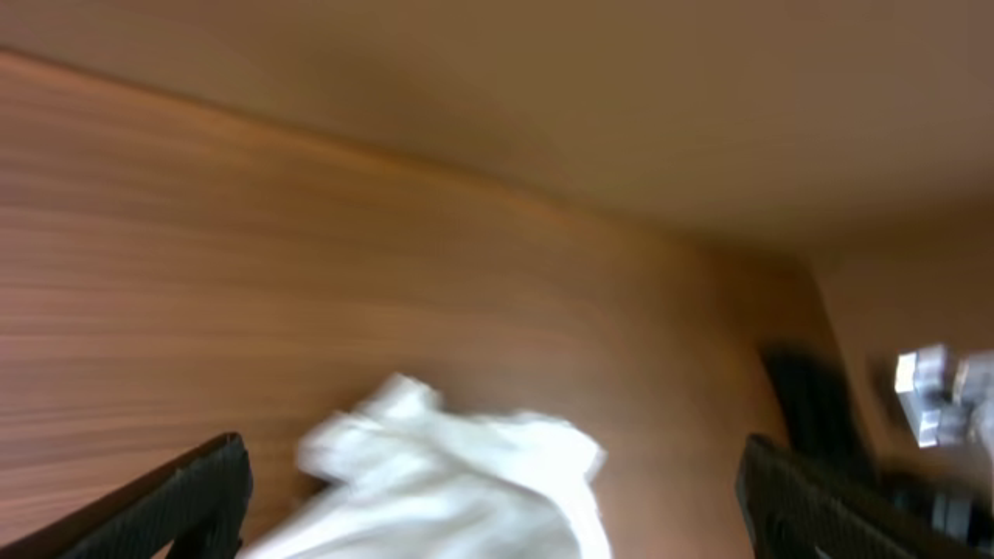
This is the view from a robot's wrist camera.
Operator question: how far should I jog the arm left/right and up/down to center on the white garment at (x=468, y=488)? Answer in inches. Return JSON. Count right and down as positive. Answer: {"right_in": -0.8, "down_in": 8.9}
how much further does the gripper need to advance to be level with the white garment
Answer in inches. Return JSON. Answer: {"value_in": 7.7}
